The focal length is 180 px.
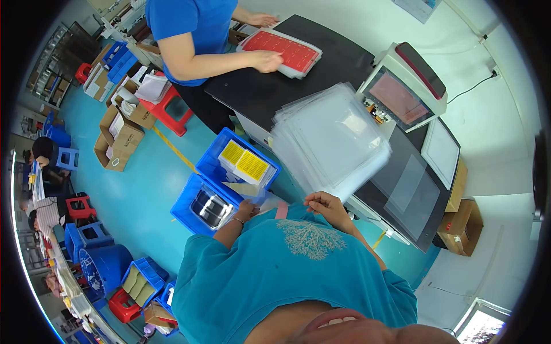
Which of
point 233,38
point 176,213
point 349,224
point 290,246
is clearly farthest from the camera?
point 233,38

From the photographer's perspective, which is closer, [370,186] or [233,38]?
[370,186]

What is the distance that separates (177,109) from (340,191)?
5.339 feet

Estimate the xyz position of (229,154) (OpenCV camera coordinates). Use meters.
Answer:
(-0.348, -0.153, 1.281)

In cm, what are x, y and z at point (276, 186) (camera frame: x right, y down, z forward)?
(0.0, 9.9, 149.5)

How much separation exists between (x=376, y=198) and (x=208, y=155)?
1.072 metres

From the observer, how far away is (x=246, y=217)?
0.631m

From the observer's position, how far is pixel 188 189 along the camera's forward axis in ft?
3.772

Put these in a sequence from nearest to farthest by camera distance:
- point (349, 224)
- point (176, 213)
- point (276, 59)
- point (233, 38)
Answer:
point (349, 224) < point (276, 59) < point (176, 213) < point (233, 38)

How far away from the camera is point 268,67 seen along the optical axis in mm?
514

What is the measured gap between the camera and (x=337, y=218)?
0.394m

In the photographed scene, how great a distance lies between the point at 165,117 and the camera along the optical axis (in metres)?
1.151

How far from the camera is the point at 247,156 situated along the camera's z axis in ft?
3.942

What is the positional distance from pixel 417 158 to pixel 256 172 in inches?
38.34

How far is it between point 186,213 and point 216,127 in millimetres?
686

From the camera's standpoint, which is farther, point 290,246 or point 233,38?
point 233,38

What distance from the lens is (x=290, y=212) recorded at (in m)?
0.521

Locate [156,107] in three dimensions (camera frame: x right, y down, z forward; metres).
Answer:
(-0.859, -0.482, 0.991)

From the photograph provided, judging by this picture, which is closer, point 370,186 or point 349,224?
point 349,224

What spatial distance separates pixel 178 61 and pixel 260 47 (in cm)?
36.8

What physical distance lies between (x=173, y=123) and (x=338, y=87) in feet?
4.220

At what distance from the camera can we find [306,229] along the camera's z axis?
33.1cm

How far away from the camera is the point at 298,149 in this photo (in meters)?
0.520
